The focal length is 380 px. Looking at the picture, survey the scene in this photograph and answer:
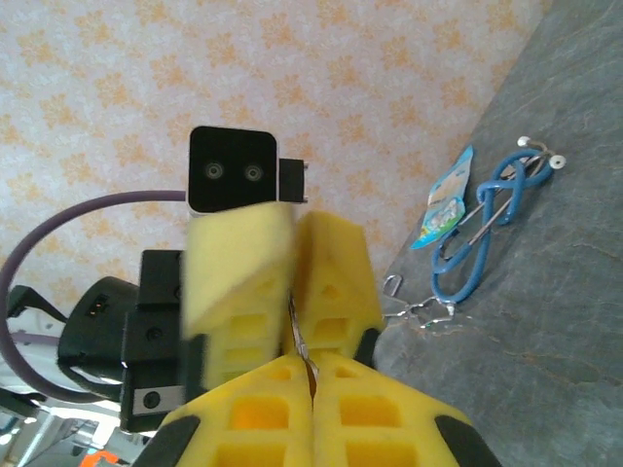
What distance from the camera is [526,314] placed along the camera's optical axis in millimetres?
322

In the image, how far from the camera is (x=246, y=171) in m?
0.179

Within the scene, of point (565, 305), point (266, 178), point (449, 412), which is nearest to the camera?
point (449, 412)

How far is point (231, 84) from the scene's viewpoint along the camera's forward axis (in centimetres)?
61.9

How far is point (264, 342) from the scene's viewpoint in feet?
0.327

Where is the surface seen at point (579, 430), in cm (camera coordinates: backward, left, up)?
(-23.9, -16.7, -12.7)

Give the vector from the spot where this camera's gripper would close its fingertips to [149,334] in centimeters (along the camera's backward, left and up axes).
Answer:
(-5.1, 6.4, -0.4)

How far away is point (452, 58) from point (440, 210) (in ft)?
1.000

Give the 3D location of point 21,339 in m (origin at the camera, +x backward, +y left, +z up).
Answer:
(-0.316, 0.246, -0.091)

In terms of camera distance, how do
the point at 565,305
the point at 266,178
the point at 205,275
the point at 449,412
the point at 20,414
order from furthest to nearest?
the point at 20,414, the point at 565,305, the point at 266,178, the point at 205,275, the point at 449,412

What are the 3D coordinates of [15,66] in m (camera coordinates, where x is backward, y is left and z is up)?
(-0.590, 0.469, 0.256)

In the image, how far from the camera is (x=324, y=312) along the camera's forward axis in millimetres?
97

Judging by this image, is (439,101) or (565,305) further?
(439,101)

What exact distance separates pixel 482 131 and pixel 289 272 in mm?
553

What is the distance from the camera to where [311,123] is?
0.642 metres

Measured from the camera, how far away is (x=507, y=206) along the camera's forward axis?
0.385m

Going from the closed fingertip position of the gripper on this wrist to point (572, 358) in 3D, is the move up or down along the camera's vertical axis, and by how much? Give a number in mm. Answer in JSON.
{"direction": "down", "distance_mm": 55}

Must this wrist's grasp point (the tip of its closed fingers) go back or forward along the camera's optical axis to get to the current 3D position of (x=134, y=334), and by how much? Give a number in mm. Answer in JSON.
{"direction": "forward", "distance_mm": 48}

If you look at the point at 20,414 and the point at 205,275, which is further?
the point at 20,414

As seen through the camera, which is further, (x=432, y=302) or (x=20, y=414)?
(x=432, y=302)

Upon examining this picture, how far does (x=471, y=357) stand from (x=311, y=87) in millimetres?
475

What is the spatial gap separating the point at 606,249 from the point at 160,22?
2.134 feet

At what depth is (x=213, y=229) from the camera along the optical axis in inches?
3.89

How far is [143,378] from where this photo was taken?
14.2 cm

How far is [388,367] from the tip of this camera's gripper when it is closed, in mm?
421

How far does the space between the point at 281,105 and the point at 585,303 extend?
1.671 feet

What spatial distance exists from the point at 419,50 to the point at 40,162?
65.7cm
